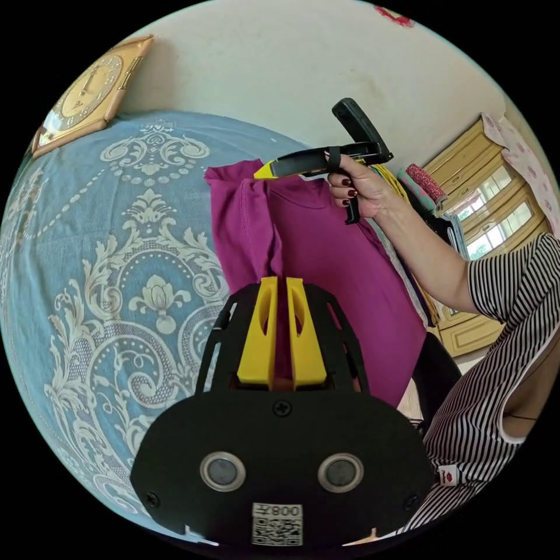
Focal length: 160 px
Of pixel (x=237, y=262) and pixel (x=403, y=281), the one sitting further away is pixel (x=403, y=281).
The z-distance from the camera to pixel (x=163, y=354) is 128 mm.
Comparing pixel (x=154, y=313) with pixel (x=205, y=233), the nearer to the camera is pixel (x=154, y=313).
Looking through the camera, pixel (x=329, y=242) is about 359 mm away.
Going straight from pixel (x=205, y=233) to pixel (x=329, y=242) covers 265 mm.
The distance between the lens and pixel (x=179, y=173) is 219 mm.
Measured point to point, pixel (x=179, y=173) and pixel (x=237, y=262) are 215 mm apart.
